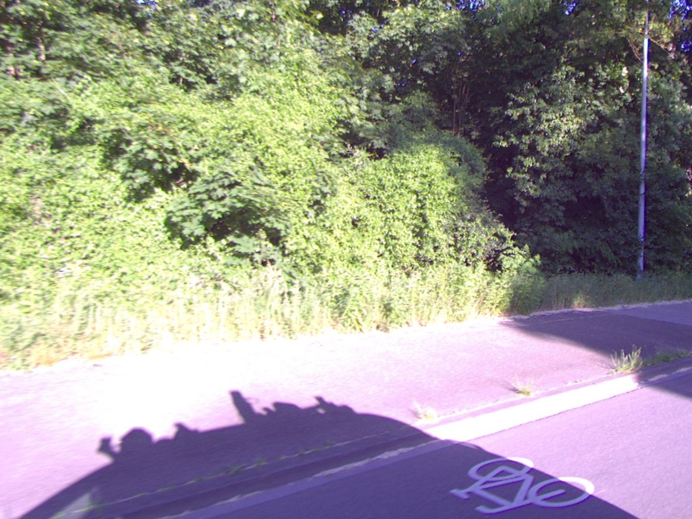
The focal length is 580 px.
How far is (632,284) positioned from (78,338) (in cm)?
1160

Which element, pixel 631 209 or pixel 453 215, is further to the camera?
pixel 631 209

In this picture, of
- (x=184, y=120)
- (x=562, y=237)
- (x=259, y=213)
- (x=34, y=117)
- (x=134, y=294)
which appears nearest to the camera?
(x=134, y=294)

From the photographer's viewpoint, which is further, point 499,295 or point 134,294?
point 499,295

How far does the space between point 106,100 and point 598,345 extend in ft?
27.7

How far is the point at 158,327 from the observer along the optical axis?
693 cm

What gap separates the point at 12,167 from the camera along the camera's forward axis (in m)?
10.00

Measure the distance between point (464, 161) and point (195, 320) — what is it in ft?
24.5

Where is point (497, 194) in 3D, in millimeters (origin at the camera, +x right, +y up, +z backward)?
(4431, 1830, -16848)

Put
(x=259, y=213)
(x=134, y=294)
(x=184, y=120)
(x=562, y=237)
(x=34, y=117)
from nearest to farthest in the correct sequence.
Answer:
(x=134, y=294) < (x=259, y=213) < (x=184, y=120) < (x=34, y=117) < (x=562, y=237)

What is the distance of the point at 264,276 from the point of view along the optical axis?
899 centimetres

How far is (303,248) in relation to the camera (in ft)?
32.8

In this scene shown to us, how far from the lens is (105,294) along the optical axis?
7.60 meters

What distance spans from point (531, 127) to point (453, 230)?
3.61 m

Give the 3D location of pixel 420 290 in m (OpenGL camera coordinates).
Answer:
(1.29, -0.51, -10.09)

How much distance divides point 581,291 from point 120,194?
9170 mm

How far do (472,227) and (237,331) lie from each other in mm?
6419

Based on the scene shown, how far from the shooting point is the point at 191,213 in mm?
9791

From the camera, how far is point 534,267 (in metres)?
12.4

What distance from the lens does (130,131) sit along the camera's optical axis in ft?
30.5

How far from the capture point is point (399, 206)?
11751 mm

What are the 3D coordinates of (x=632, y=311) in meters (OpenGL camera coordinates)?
(5.78, -1.02, -11.54)

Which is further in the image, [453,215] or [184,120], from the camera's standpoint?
[453,215]
